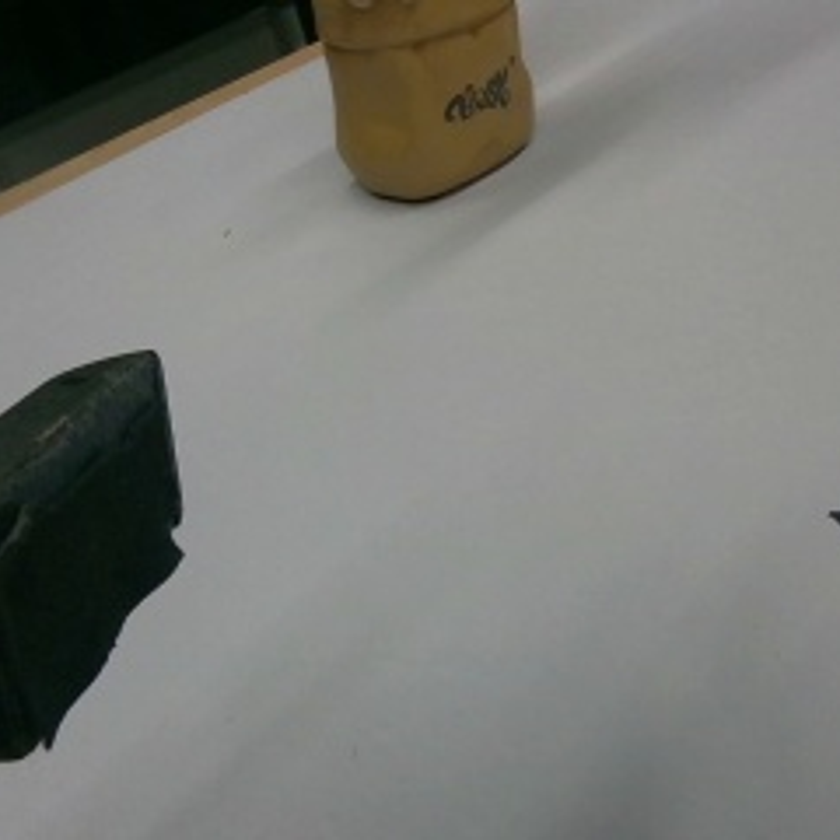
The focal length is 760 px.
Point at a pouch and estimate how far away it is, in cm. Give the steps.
Position in the image: (425, 89)
Edge pixels: (334, 107), (527, 74)
Apparent span = √((527 - 334)² + (107 - 74)²) = 196 px
Actual span ≈ 7.9 cm
Distance = focal length × actual span / apparent span = 760 × 7.9 / 196 = 30.6 cm
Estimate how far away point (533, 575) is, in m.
0.169
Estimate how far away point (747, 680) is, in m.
0.143
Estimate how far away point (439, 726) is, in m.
0.148
